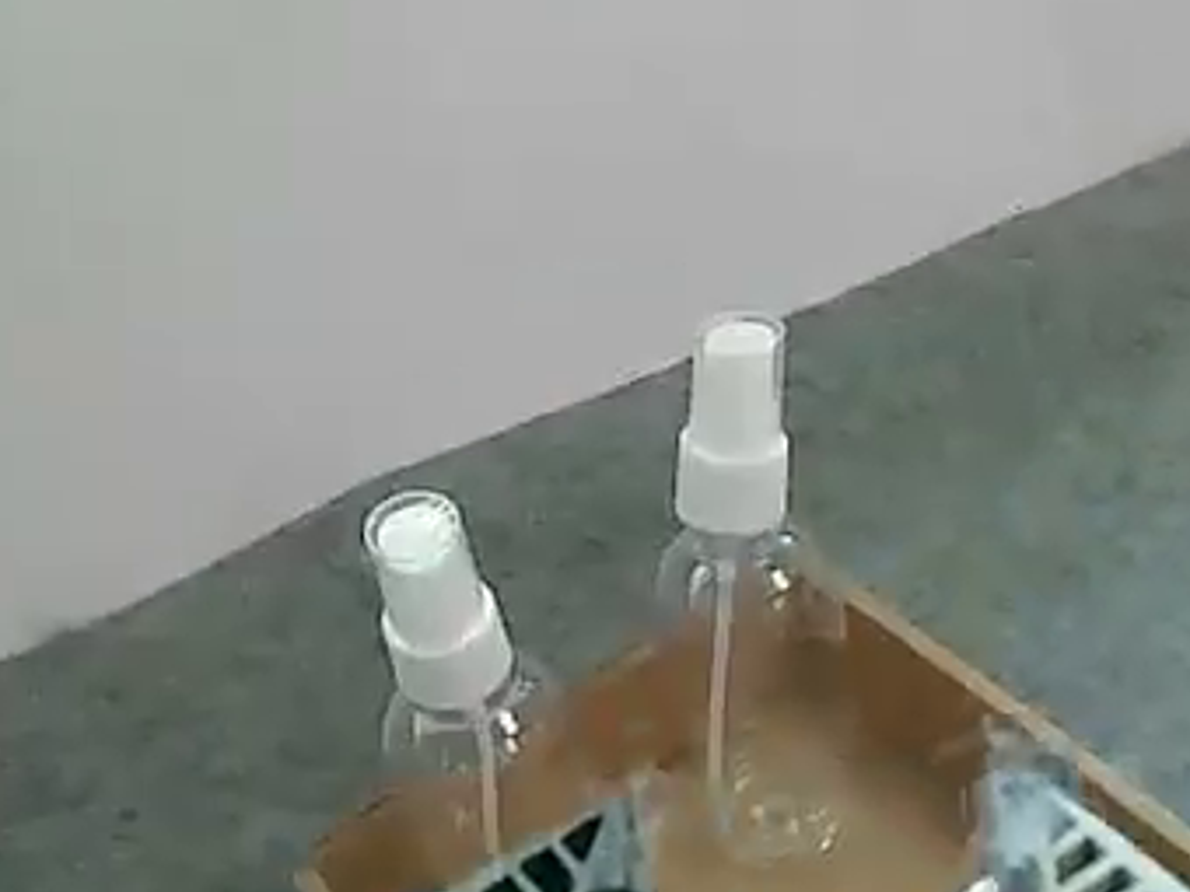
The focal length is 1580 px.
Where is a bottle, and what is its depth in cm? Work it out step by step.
Position in the image: (729, 582)
Endpoints: (663, 606), (808, 577)
Span in pixels = sqrt((808 - 663)**2 + (606 - 577)**2) = 148 px
True span ~ 3.2 cm
Distance from the camera = focal length * true span / span in pixels = 1580 * 3.2 / 148 = 34.2 cm
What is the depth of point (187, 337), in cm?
46.7
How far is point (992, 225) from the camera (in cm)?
59.3
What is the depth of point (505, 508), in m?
0.510
